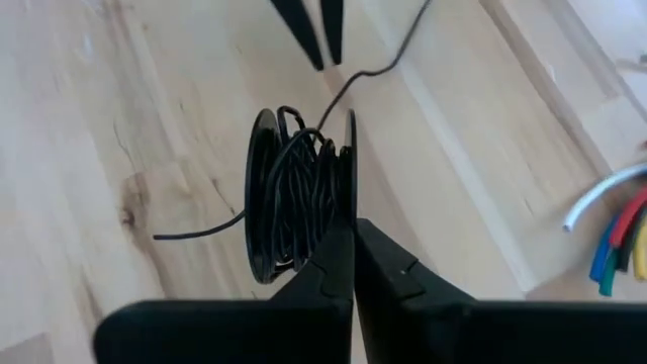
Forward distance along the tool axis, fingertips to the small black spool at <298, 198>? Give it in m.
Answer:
Around 0.014 m
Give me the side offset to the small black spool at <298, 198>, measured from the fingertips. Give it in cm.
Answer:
1.9 cm left
